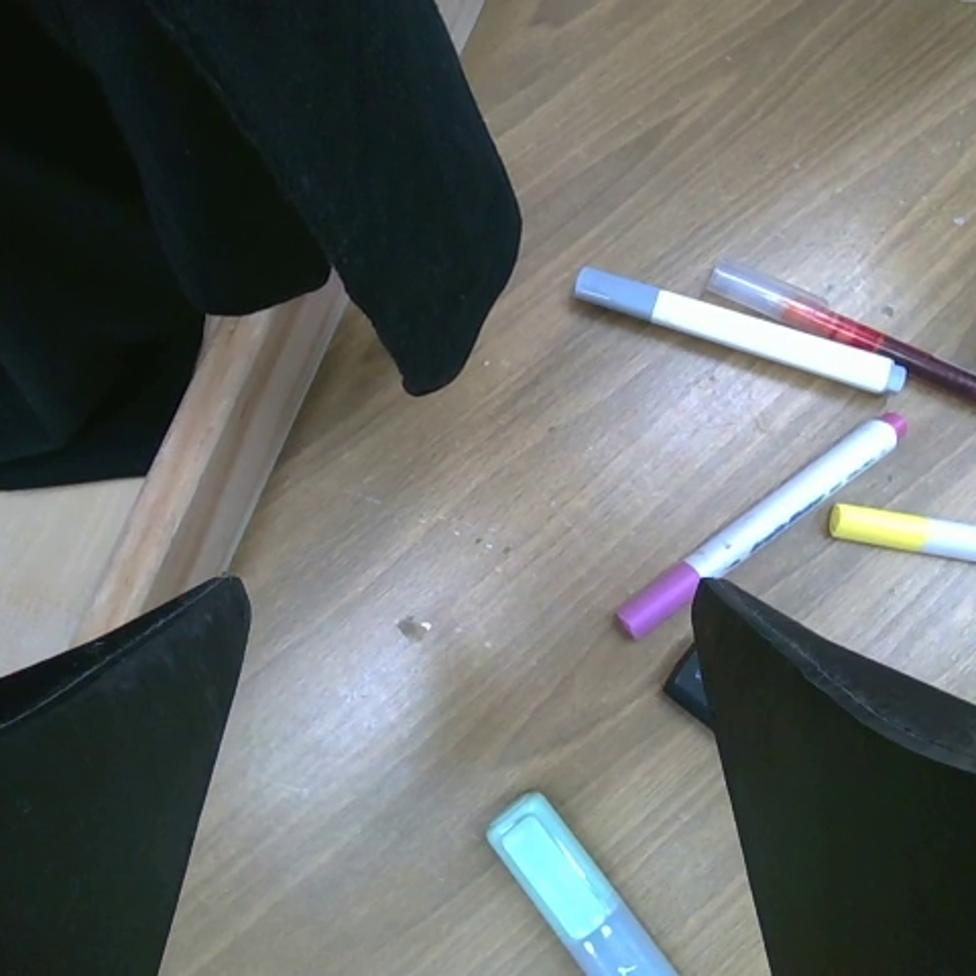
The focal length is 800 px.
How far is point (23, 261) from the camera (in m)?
0.192
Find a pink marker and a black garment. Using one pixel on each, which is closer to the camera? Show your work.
Pink marker: pixel (877, 436), depth ≈ 27.8 cm
Black garment: pixel (82, 173), depth ≈ 18.2 cm
Compare the depths: 18.2 < 27.8
Answer: black garment
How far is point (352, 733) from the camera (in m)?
0.282
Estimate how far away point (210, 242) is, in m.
0.186
